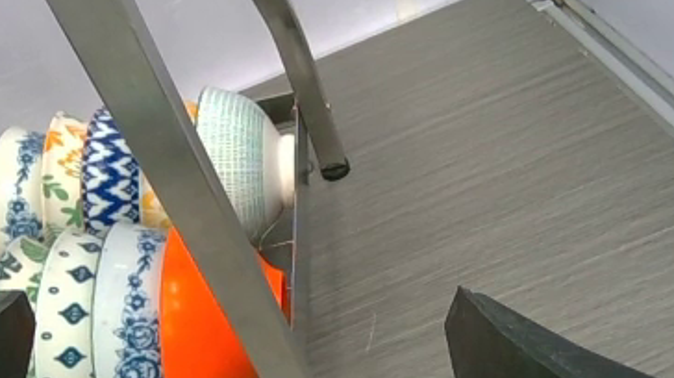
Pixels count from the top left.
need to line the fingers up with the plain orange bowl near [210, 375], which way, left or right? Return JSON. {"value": "left"}
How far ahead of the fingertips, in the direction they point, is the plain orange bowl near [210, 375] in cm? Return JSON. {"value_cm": 9.1}
